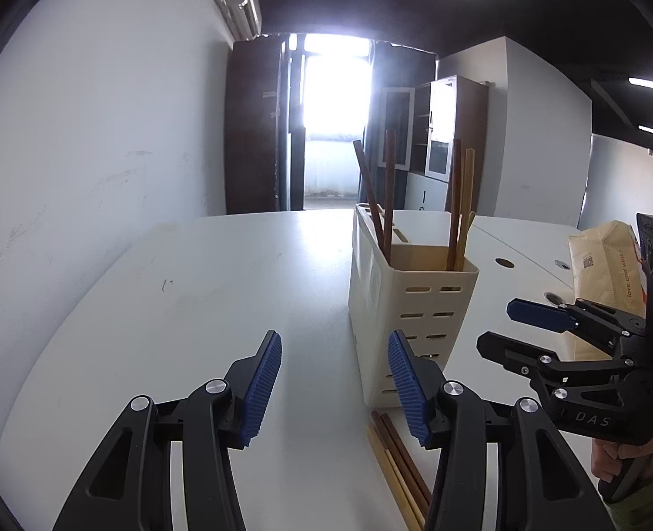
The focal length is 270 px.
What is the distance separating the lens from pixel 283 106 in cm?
241.4

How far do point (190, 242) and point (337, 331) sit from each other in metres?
0.475

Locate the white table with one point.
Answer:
(199, 311)

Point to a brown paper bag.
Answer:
[604,263]

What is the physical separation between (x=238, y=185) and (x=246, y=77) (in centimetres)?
86.6

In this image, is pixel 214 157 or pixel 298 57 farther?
pixel 298 57

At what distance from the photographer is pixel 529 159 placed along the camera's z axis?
5.533 ft

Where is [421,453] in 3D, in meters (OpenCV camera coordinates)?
(0.086, 0.171, 0.188)

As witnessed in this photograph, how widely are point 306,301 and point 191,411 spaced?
35.7 cm

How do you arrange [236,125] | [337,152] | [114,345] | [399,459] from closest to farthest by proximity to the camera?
1. [399,459]
2. [114,345]
3. [236,125]
4. [337,152]

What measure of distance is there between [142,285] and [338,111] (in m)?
2.850

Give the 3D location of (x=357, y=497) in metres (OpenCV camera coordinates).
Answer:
(0.025, 0.193, 0.159)

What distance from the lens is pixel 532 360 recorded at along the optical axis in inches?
3.90

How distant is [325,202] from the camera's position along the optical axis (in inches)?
123.00

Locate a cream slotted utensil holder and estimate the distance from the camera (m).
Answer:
(413, 316), 0.182 m

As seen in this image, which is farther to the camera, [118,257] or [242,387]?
[118,257]

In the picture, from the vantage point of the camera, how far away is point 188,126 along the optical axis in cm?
106.2

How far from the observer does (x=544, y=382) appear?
0.082 metres

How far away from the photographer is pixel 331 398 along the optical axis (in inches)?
10.23

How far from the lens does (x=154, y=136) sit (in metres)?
0.742
